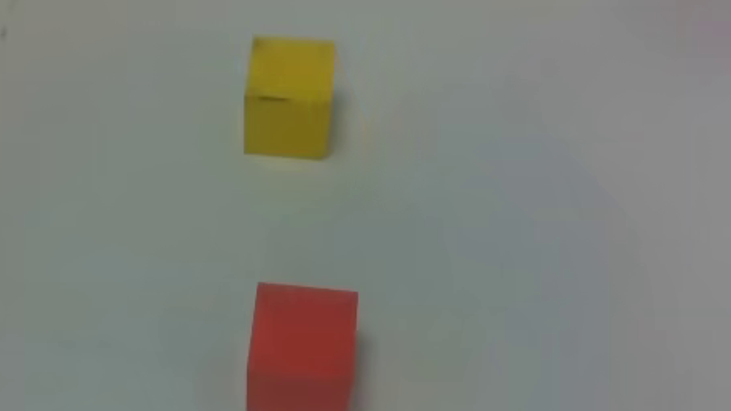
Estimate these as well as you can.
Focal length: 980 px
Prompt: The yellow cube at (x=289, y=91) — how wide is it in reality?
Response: ~3.9 cm

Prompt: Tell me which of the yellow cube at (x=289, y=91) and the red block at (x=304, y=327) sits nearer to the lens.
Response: the red block

